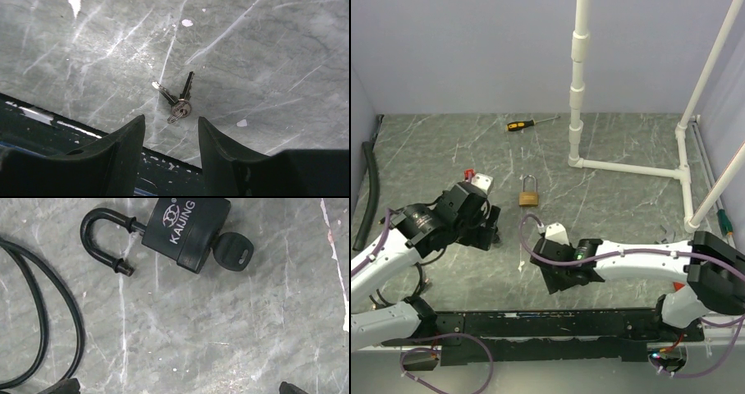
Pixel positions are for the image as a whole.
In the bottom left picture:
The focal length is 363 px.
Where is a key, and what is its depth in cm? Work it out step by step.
Pixel: (231, 252)
Edge pixels: (215, 242), (249, 259)
Apparent span = √((249 - 215)² + (259 - 242)²) = 38 px
Actual span ≈ 2.9 cm
Distance = focal length × actual span / apparent span = 363 × 2.9 / 38 = 27.7 cm
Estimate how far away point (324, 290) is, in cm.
28.5
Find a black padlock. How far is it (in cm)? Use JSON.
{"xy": [186, 224], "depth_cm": 25.7}
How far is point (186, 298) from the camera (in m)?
0.297
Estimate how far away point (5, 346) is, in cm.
32.2
